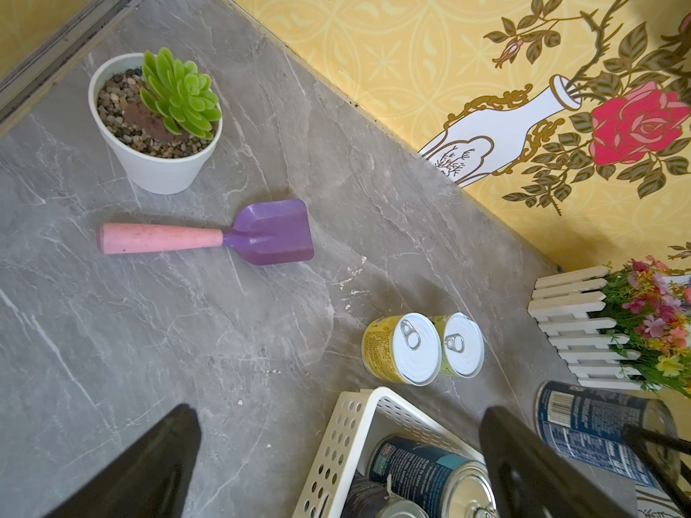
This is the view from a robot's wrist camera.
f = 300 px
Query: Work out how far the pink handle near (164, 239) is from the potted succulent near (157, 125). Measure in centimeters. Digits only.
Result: 9.3
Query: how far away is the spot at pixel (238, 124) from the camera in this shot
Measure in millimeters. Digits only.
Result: 362
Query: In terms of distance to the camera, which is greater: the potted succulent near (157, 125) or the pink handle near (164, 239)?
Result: pink handle
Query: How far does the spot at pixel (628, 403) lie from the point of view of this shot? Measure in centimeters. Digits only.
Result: 38.2
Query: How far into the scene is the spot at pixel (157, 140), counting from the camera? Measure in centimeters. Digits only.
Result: 23.4
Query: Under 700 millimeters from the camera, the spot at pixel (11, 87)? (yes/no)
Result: Yes.
